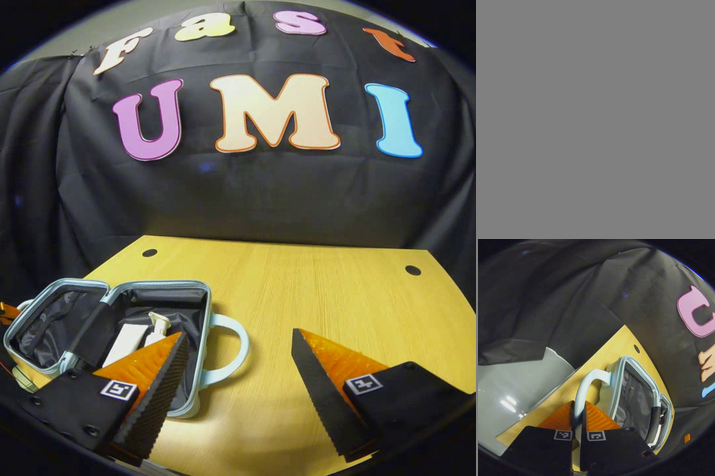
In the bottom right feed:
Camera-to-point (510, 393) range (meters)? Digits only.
0.54
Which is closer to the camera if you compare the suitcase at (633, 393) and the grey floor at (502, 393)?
suitcase
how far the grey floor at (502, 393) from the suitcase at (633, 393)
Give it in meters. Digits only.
0.84
